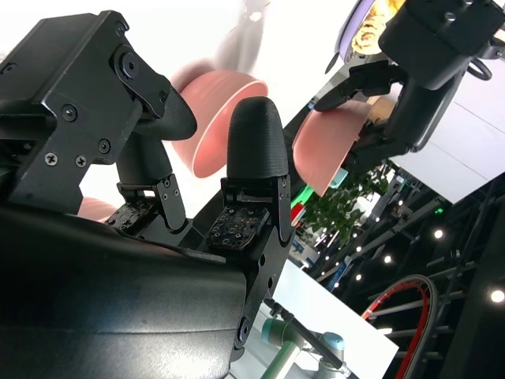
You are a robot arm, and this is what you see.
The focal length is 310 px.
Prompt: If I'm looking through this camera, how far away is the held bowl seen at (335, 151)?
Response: 34.4 centimeters

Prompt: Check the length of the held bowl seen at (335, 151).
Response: 10.7 centimeters

